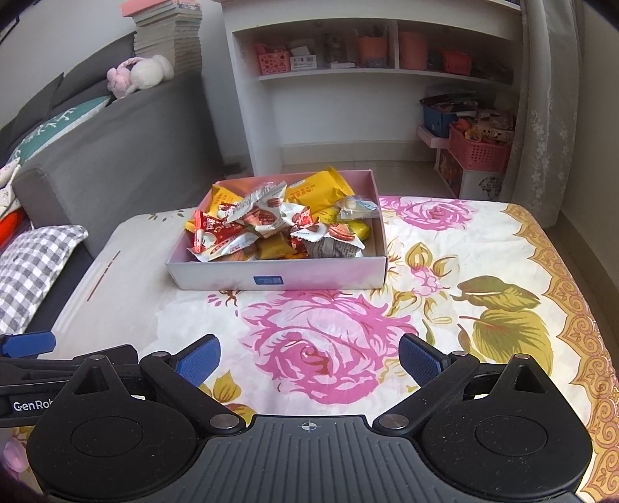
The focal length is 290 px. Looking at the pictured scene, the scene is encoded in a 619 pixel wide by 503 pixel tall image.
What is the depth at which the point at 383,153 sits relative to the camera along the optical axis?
46.74 inches

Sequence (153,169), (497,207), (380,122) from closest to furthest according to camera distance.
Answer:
(497,207) < (153,169) < (380,122)

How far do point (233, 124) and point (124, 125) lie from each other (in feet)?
1.986

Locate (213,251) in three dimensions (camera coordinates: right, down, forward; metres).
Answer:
(-0.110, -0.019, 0.319)

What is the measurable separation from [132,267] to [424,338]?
1.338 feet

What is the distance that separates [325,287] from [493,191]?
890mm

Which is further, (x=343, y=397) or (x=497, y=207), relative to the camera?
(x=497, y=207)

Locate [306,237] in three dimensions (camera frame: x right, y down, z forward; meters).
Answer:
(-0.004, -0.030, 0.287)

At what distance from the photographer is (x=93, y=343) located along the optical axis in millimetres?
291

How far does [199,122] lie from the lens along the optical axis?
3.036 feet

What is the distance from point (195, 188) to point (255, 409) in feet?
2.962

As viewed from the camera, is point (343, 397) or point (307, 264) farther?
point (307, 264)

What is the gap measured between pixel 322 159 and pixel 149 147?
77.3cm

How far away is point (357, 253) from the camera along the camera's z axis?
282 mm

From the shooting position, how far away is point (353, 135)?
1145 millimetres

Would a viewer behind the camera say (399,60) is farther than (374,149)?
No

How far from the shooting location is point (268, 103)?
3.226 feet

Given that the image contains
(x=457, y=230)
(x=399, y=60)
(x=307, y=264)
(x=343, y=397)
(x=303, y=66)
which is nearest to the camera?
(x=343, y=397)

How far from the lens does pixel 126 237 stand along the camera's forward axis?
1.460ft

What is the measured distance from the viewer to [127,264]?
392 millimetres

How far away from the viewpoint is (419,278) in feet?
1.033

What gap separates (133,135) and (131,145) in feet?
0.097

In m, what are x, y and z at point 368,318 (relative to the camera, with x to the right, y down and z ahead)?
(0.058, 0.050, 0.284)
